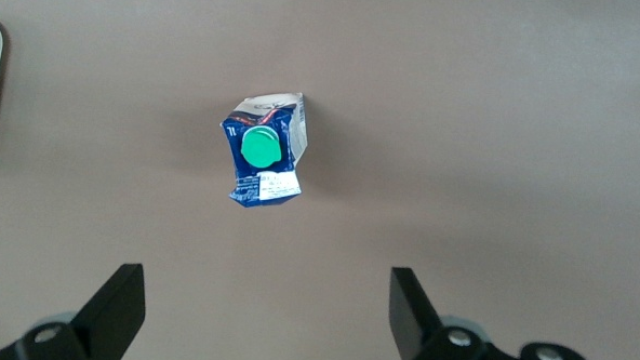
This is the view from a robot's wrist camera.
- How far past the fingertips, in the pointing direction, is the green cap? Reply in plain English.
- Roughly 18 cm.
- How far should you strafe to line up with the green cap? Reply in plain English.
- I'd say 2 cm left.
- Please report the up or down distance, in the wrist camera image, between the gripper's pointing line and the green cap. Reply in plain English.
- It's 2 cm up.
